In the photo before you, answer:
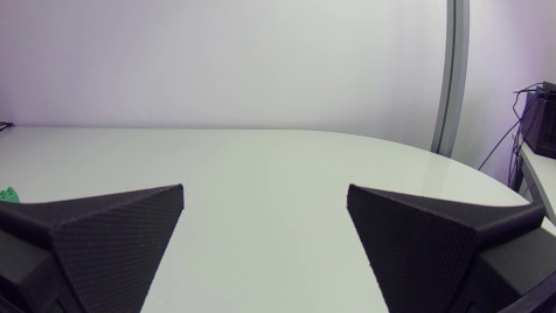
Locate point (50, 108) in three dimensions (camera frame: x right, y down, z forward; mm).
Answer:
(-816, -143, 686)

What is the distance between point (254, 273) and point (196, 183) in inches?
9.17

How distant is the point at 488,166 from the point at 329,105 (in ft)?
2.599

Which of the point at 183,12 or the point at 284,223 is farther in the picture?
the point at 183,12

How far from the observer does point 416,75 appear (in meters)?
0.788

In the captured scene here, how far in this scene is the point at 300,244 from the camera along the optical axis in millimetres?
339

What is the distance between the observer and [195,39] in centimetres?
67.4

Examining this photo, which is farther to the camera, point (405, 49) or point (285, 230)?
point (405, 49)

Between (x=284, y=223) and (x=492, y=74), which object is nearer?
(x=284, y=223)

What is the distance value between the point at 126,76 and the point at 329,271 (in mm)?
752

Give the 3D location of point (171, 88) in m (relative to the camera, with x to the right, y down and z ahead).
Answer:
(-0.316, -0.196, 0.722)

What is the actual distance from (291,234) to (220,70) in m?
0.535

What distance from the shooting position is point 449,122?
1.964 feet

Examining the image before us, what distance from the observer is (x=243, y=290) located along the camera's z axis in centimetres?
26.5

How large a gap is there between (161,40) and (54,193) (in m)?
0.513

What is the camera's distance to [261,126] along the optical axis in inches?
31.64

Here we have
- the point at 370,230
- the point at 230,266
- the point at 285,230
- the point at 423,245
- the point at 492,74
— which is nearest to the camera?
the point at 423,245

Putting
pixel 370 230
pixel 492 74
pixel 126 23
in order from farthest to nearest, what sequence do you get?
1. pixel 492 74
2. pixel 126 23
3. pixel 370 230

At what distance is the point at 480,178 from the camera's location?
1.610 feet

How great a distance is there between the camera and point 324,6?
2.208 feet

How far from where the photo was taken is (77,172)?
45.3 centimetres

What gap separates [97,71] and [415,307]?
35.77 inches

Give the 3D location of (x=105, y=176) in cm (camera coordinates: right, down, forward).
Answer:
(-34.5, 5.2, 45.6)
